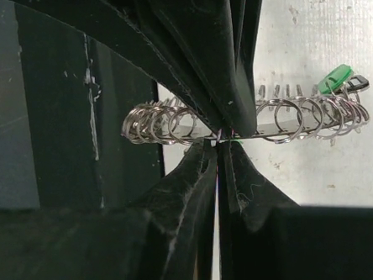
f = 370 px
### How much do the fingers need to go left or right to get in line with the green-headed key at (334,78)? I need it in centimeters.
9.7 right

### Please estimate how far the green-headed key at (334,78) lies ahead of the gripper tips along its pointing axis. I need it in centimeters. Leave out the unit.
13.2

